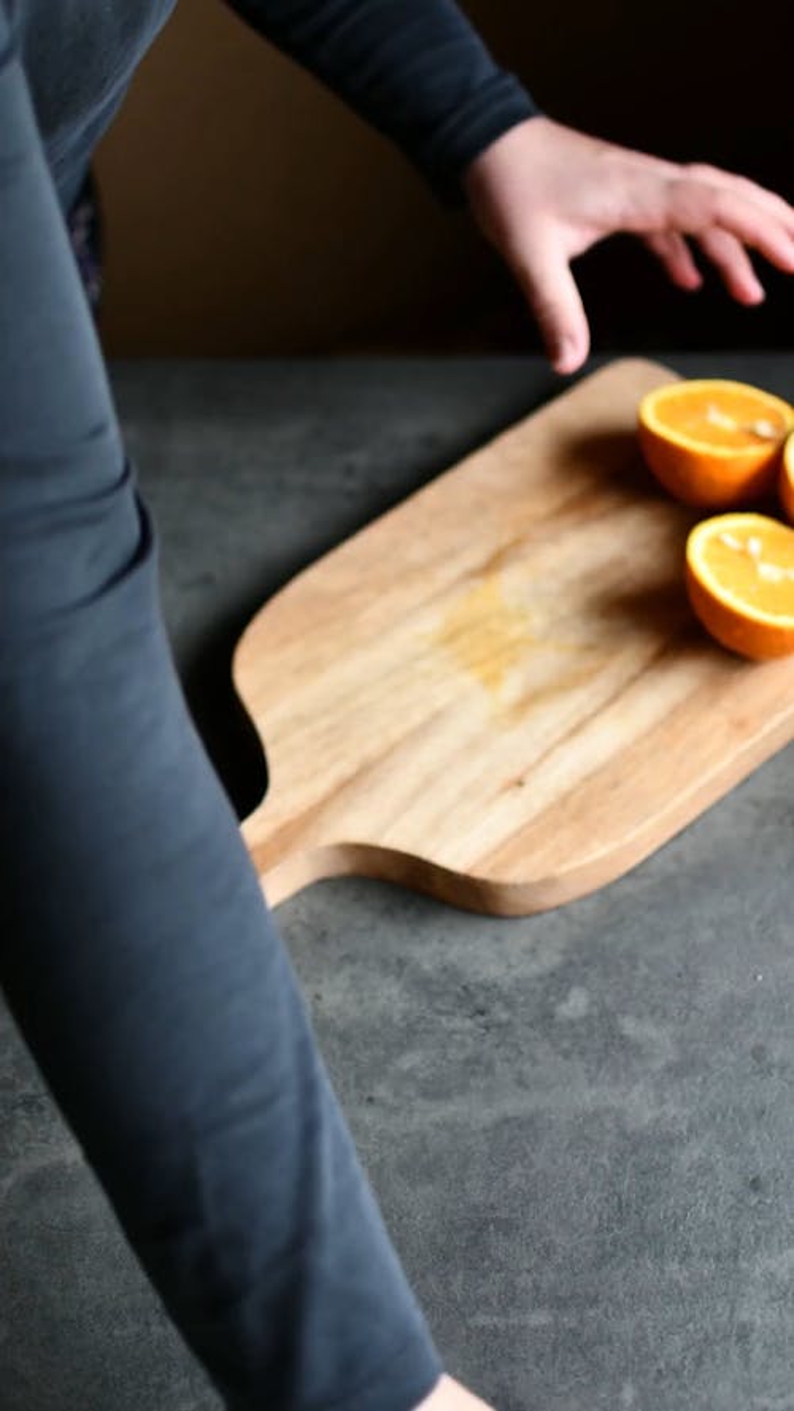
Less than 4 m from the camera: is that where the knit sleeve cuff @ <472, 134> is? True or false? True
Of the two, the spot at <91, 854> and the spot at <299, 884>, which one is farther back? The spot at <299, 884>
Which is closer: the spot at <539, 1032>, the spot at <345, 554>? The spot at <539, 1032>
Distance, the spot at <345, 554> to the knit sleeve cuff @ <472, 134>? 0.24 m
The spot at <299, 884> is how far from the spot at <91, 854>? 0.40 m
